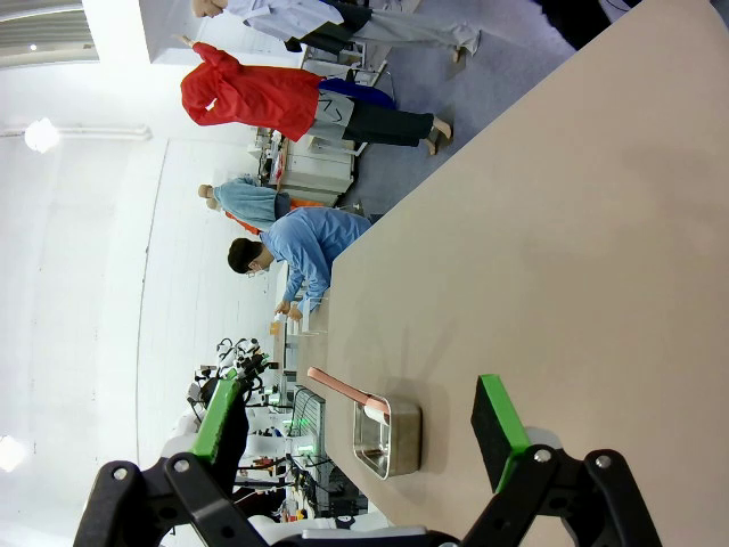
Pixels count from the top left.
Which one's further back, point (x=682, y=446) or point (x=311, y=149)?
point (x=311, y=149)
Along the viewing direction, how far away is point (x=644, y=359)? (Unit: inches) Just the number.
10.2
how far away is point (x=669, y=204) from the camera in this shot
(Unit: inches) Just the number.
9.7
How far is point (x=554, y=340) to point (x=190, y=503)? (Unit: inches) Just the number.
14.0
